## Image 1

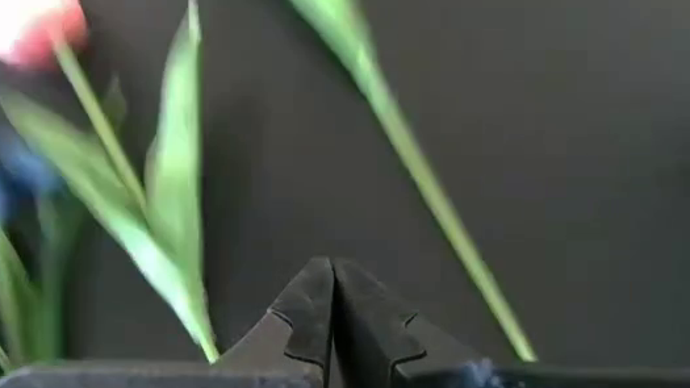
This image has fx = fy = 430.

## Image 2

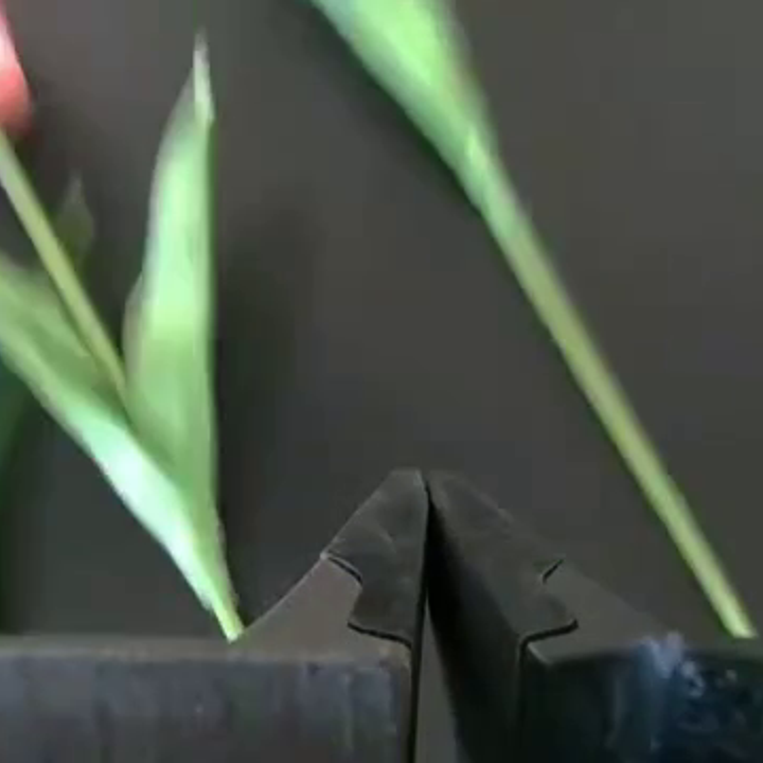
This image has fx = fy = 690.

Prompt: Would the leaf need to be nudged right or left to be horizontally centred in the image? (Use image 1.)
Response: right

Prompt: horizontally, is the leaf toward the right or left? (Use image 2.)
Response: left

